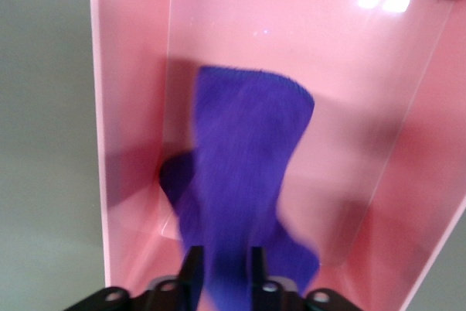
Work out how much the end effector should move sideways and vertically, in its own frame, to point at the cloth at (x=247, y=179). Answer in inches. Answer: right: 0.4 in, up: 1.6 in
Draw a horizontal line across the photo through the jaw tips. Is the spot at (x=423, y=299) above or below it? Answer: below
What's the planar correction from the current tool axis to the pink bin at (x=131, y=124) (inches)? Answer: left: 3.0 in, up: 3.0 in
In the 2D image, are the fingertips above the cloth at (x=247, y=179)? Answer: no
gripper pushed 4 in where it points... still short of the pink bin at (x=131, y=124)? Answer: no
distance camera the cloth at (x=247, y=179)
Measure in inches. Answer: approximately 7.5 in
